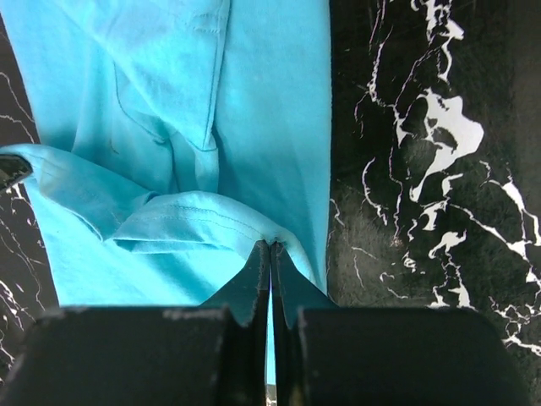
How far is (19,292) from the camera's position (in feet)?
1.050

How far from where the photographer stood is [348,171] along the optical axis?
7.41 inches

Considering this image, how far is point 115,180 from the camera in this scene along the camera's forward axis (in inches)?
8.09

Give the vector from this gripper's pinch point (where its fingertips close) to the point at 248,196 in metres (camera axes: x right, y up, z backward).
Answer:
(-0.013, 0.025, -0.049)

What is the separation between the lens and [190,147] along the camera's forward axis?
19.7 cm

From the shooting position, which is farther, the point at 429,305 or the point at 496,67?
the point at 429,305

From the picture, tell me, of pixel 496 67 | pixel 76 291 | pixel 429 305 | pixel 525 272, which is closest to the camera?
pixel 496 67

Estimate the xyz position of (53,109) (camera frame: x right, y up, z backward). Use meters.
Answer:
(-0.147, 0.065, -0.218)

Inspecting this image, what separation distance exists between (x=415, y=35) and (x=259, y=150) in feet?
0.311

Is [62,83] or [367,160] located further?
[62,83]

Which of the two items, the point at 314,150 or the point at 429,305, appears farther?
the point at 429,305

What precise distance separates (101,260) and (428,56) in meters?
0.254

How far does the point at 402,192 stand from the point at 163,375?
0.578 feet

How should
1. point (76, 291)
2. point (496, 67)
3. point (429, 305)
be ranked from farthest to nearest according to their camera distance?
point (76, 291) > point (429, 305) > point (496, 67)

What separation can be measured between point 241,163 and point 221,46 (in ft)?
0.202

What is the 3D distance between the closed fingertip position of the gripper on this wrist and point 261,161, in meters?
0.059

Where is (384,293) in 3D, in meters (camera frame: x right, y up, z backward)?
(0.070, -0.055, -0.211)

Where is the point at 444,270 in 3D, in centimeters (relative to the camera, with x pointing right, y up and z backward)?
(10.1, -3.8, -19.4)

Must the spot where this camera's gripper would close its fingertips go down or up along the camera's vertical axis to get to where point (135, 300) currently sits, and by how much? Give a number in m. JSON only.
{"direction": "down", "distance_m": 0.055}

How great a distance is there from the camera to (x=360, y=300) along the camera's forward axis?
0.218 metres

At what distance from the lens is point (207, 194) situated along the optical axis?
0.170 meters

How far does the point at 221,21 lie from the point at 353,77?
70 mm

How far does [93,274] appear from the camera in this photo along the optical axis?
10.16 inches

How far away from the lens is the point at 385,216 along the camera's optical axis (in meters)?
0.192

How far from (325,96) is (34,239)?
276 mm

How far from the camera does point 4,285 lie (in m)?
0.322

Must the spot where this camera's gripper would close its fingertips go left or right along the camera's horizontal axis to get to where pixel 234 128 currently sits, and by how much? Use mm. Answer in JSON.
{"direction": "left", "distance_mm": 20}
